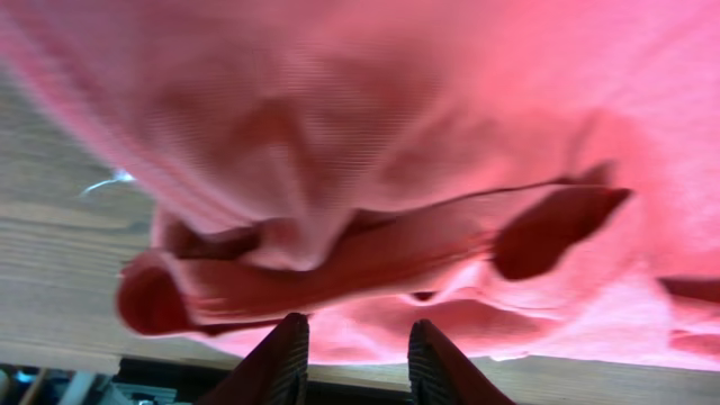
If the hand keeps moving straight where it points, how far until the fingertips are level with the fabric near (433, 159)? 28 millimeters
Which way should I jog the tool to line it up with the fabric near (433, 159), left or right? Right
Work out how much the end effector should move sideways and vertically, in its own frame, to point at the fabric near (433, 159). Right by 21 millimeters, up by 38 millimeters
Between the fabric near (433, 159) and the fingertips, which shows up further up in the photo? The fabric near (433, 159)
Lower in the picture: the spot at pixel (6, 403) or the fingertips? The spot at pixel (6, 403)
